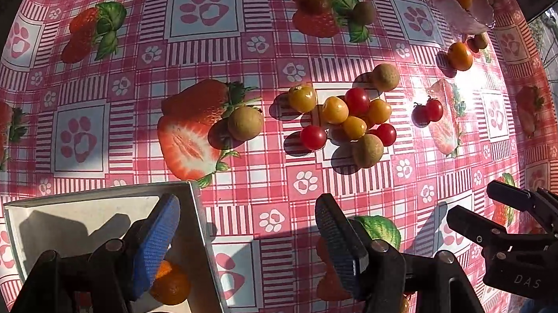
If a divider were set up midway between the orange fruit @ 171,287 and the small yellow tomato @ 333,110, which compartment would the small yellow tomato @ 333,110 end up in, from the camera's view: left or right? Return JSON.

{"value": "right"}

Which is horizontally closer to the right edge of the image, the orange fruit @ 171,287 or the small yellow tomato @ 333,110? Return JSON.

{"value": "the small yellow tomato"}

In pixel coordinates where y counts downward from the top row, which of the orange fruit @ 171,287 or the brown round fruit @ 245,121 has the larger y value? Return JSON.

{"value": "the orange fruit"}

